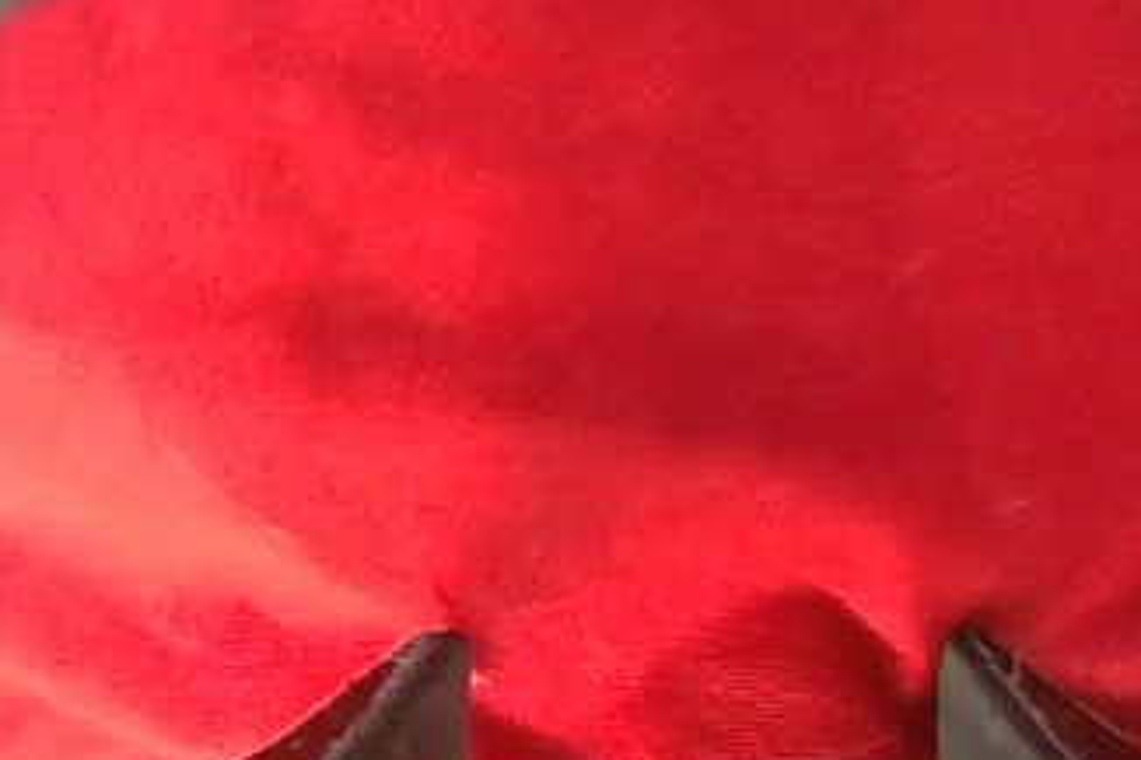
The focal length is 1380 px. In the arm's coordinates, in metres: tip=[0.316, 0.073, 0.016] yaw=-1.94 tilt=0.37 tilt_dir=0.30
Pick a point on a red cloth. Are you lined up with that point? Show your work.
Red cloth: at (981, 159)
Going straight down, the gripper lands at: (700, 660)
Offset right in the picture ≈ 0.025 m
Offset up in the picture ≈ 0.058 m
Picture right, in the arm's axes = (cos(yaw), sin(yaw)) = (cos(-1.94), sin(-1.94)) = (-0.361, -0.933)
Picture up, in the arm's axes = (-sin(yaw), cos(yaw)) = (0.933, -0.361)
Move = offset right * picture right + offset up * picture up = 0.025 * (-0.361, -0.933) + 0.058 * (0.933, -0.361) = (0.045, -0.044) m
Target = tip + move = (0.316, 0.073) + (0.045, -0.044) = (0.361, 0.029) m
Distance to move = sqrt(0.045^2 + (-0.044)^2) = 0.063 m
Lined up (within 0.02 m)? 0.063 >= 0.02, so no
